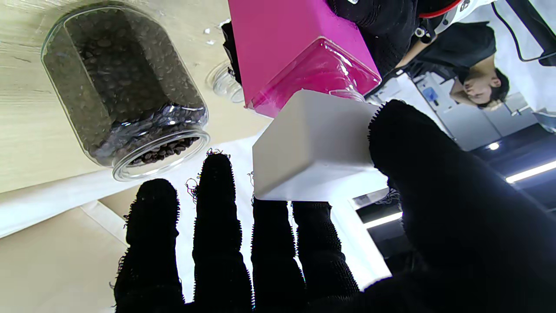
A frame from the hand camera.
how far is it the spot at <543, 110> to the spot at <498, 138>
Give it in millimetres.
approximately 1509 millimetres
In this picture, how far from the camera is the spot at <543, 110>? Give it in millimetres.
approximately 2062 millimetres
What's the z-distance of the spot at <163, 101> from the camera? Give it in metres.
approximately 0.200 metres
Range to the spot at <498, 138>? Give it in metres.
approximately 3.332 metres
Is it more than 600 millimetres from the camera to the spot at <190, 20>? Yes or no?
no
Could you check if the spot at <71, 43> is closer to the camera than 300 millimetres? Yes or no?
yes
